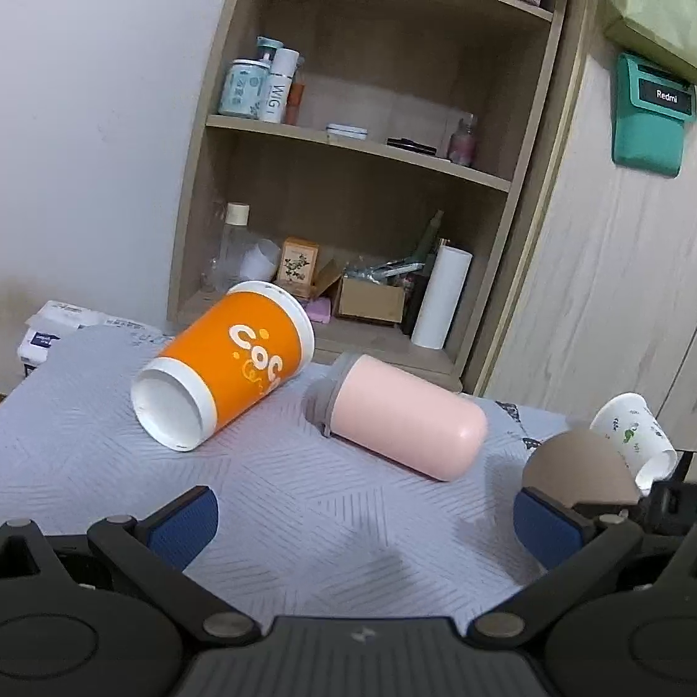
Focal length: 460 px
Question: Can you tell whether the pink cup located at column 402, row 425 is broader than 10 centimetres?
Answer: No

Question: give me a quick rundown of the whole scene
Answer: A two-fingered gripper with dark blue pads faces a surface with a pale grey-blue patterned cover, where several cups are lying around, including an orange one and a pink one. Behind it is a wooden shelf unit holding bottles, small boxes and other bits. A green pouch hangs on the pale wooden panel to the right.

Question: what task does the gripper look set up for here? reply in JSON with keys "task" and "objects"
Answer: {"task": "picking up or arranging cups", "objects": ["orange cup", "pink cup", "taupe cup", "white patterned paper cup"]}

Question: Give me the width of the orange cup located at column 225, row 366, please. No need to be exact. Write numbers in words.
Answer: Seven centimetres

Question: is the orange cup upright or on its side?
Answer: on its side

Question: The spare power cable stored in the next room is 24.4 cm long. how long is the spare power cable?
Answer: The spare power cable is 24.4 cm long.

